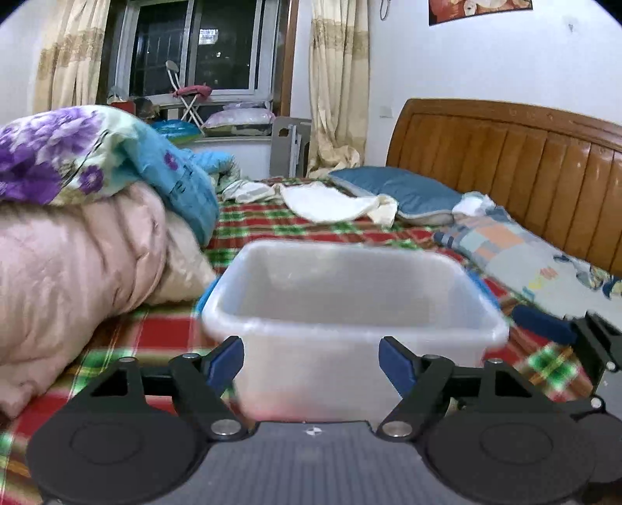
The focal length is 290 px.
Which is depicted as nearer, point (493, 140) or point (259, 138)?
point (493, 140)

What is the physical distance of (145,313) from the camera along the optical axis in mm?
408

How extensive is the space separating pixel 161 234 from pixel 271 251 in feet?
0.594

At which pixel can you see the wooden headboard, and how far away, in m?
(525,167), 0.769 m

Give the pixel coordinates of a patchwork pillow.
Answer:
(517,253)

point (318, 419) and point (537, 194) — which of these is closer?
point (318, 419)

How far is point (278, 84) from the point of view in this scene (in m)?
1.894

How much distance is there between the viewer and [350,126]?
188.9cm

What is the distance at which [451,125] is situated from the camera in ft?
3.598

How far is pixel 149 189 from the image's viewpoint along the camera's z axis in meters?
0.388

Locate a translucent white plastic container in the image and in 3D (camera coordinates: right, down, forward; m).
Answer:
[350,295], at (0.053, 0.026, 0.378)

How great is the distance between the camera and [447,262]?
0.338 m

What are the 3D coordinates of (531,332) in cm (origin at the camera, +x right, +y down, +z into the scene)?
(41.5, 10.6, 41.9)

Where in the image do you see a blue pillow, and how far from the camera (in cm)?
[400,190], 99.2 cm

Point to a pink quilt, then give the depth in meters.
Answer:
(78, 264), 0.285 meters

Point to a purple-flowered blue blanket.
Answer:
[97,155]

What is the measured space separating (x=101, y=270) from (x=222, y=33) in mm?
2671

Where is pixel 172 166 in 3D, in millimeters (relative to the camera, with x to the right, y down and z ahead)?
(-230, -182, 416)

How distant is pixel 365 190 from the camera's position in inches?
43.32

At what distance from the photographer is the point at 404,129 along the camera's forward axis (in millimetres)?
1408

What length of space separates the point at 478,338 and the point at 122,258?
0.434 m

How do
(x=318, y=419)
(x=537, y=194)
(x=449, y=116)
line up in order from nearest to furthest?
(x=318, y=419)
(x=537, y=194)
(x=449, y=116)

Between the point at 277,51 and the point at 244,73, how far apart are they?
14.39 inches
